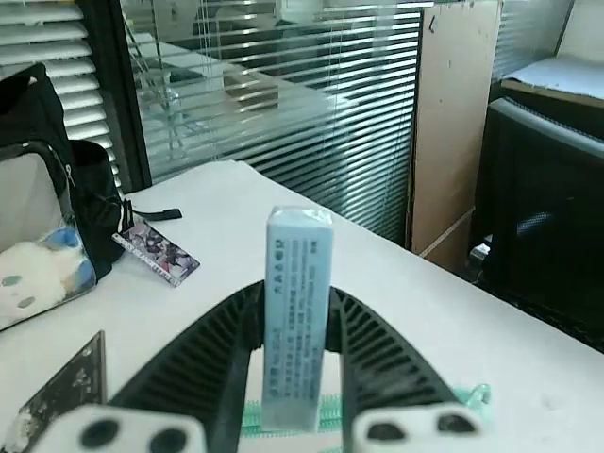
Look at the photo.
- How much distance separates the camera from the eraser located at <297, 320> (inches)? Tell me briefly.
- The eraser located at <297, 320> sits 4.8 in from the camera.
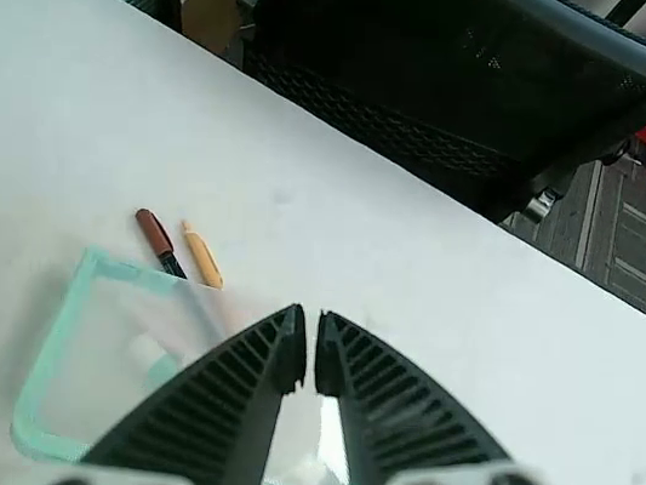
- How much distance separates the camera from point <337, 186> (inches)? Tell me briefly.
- Point <337, 186> sits 19.3 in from the camera.
